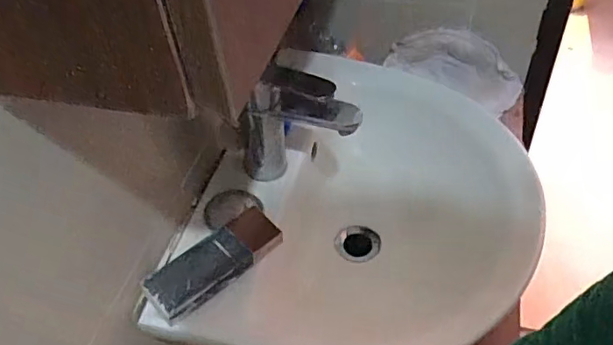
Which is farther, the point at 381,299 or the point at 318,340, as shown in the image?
the point at 381,299

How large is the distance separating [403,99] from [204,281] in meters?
0.423

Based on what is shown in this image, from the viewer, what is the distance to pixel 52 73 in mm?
326

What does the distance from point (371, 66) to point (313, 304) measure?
382 mm

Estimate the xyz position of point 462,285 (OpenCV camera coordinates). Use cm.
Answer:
(18.4, 13.2, 64.1)

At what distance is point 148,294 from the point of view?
537 mm

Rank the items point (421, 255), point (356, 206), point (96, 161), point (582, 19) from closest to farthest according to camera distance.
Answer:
point (96, 161) → point (421, 255) → point (356, 206) → point (582, 19)

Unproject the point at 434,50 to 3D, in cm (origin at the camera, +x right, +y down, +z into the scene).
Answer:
(20.4, -19.5, 86.7)

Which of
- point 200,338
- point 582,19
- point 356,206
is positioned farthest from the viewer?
point 582,19

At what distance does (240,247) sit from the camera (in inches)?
22.85

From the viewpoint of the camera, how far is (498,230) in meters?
0.691

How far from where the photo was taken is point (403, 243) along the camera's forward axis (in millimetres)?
750

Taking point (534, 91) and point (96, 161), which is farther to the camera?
point (534, 91)

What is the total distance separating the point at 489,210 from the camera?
72.1cm

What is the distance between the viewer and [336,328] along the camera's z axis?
0.586 m

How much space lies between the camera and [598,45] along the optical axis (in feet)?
7.569

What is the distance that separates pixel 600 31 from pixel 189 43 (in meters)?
2.527

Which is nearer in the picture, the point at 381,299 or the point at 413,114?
the point at 381,299

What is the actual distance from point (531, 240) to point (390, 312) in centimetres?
17.9

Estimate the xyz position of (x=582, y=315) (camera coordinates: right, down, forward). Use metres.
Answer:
(0.204, 0.106, 0.403)

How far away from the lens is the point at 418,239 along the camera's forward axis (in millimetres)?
750

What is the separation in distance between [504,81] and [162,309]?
64.4 centimetres

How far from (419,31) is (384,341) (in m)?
0.505
